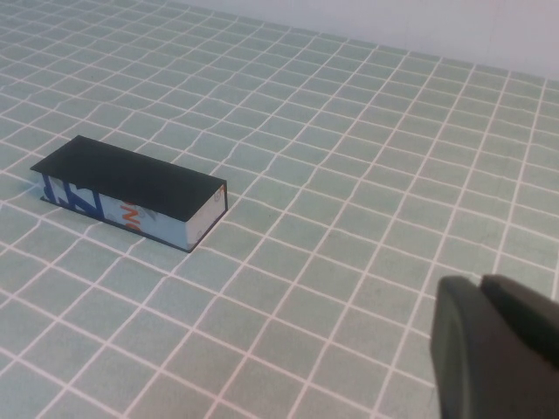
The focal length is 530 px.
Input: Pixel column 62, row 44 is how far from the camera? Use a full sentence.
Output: The z-distance from the camera to pixel column 62, row 44 is 798 mm.
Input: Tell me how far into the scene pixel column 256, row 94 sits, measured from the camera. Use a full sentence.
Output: Relative to the camera, pixel column 256, row 94 sits at a depth of 701 mm.
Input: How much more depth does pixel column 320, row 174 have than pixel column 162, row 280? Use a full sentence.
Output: The depth offset of pixel column 320, row 174 relative to pixel column 162, row 280 is 125 mm.
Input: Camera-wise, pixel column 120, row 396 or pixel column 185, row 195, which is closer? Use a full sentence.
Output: Comparing how far pixel column 120, row 396 and pixel column 185, row 195 are from the camera, the nearer is pixel column 120, row 396.
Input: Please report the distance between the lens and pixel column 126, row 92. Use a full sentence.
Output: The depth at pixel column 126, row 92 is 692 mm.
